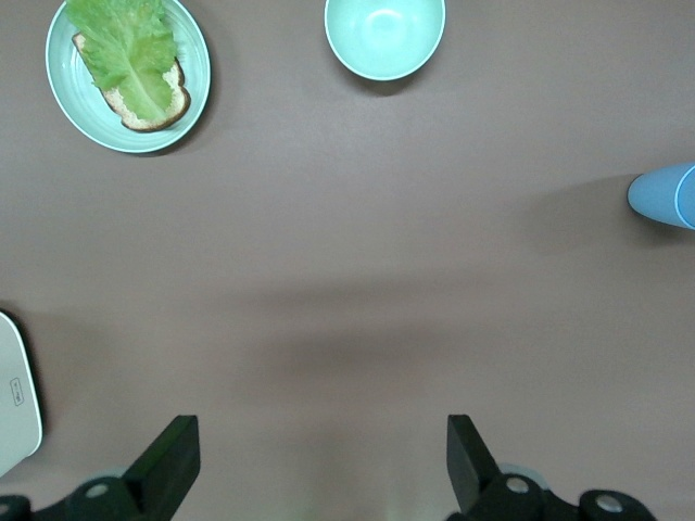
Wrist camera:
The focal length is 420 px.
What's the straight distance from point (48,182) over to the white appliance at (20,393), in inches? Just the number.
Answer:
11.7
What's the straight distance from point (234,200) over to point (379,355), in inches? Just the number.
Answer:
11.5
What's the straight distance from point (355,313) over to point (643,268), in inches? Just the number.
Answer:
15.7
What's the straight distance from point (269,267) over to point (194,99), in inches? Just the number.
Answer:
9.2
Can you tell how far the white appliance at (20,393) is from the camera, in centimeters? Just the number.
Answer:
58.4
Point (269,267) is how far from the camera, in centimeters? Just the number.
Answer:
57.6
